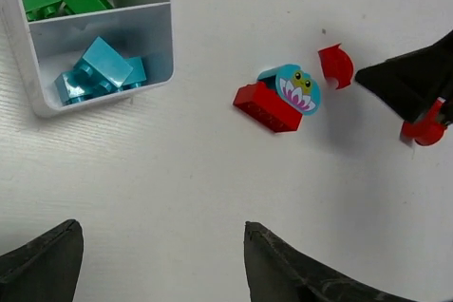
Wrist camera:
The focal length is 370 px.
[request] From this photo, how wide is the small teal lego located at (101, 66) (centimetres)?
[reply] 3.1
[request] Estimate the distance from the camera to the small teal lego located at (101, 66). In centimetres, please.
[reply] 24.8
